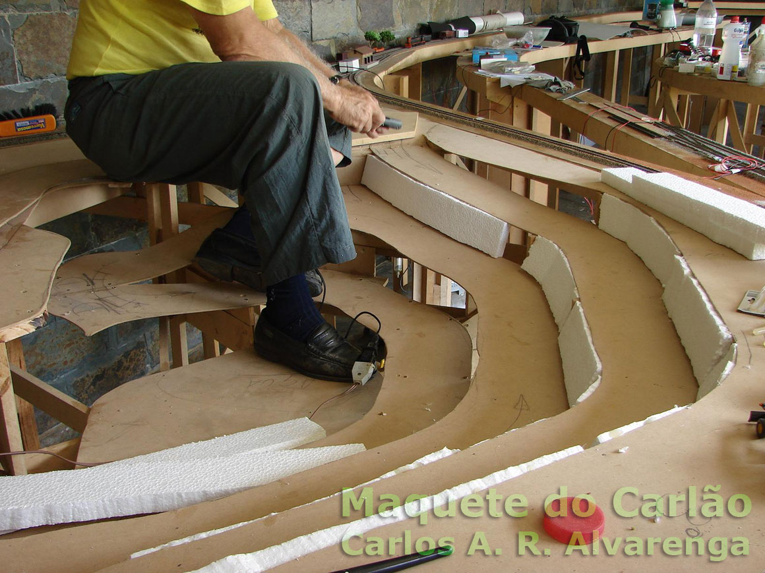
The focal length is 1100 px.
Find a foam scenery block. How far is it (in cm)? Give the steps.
Position in the image: (438, 209)
Edges: (364, 170), (506, 244)
Size in pixels = √((506 − 364)² + (244 − 170)²) = 160 px
True size ≈ 36.6 cm
Distance = focal length × true size / size in pixels = 1100 × 36.6 / 160 = 251.6 cm
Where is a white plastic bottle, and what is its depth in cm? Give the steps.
Position in the image: (731, 49)
Edges: (725, 79), (737, 16)
Size in pixels = √((737 − 725)² + (79 − 16)²) = 64 px
True size ≈ 22.5 cm
Distance = focal length × true size / size in pixels = 1100 × 22.5 / 64 = 386.7 cm
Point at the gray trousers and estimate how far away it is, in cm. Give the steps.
Position in the image: (227, 147)
Edges: (78, 78), (344, 204)
Size in pixels = √((344 − 78)² + (204 − 78)²) = 294 px
True size ≈ 58.3 cm
Distance = focal length × true size / size in pixels = 1100 × 58.3 / 294 = 218.1 cm
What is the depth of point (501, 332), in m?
2.088
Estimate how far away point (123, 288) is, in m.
2.419
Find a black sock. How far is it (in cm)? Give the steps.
Position in the image: (292, 308)
Edges: (280, 282), (306, 339)
Size in pixels = √((306 − 280)² + (339 − 282)²) = 63 px
True size ≈ 13.3 cm
Distance = focal length × true size / size in pixels = 1100 × 13.3 / 63 = 232.2 cm
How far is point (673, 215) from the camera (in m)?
2.189
